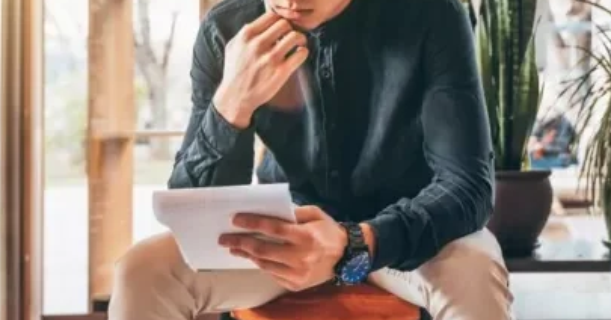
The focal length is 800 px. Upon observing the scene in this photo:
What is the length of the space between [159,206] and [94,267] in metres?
1.37

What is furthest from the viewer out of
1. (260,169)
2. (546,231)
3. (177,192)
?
(546,231)

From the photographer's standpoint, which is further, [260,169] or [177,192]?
[260,169]

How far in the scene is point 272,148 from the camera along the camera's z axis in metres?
1.73

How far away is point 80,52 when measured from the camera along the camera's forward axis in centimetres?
252

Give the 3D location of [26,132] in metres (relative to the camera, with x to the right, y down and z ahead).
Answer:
(-0.84, -0.09, 2.50)

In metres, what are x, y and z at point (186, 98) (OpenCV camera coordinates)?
(-0.38, -0.20, 2.57)

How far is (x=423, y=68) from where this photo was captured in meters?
1.59

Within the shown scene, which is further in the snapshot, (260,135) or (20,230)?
(20,230)

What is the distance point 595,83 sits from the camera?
2118 mm

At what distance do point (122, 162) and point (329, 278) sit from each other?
4.26ft

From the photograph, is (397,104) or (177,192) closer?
(177,192)

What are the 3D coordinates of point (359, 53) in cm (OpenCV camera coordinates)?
(11, -22, 165)

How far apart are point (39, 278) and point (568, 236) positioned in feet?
5.34

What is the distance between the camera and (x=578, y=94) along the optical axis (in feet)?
7.83

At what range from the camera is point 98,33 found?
2507mm

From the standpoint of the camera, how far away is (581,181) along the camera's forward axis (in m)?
2.38

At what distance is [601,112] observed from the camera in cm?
211

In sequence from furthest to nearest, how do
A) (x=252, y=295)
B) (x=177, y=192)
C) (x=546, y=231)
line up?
1. (x=546, y=231)
2. (x=252, y=295)
3. (x=177, y=192)

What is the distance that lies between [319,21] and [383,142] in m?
0.29

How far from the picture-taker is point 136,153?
8.39 feet

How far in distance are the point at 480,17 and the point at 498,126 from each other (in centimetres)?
30

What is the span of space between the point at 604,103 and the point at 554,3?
0.48 metres
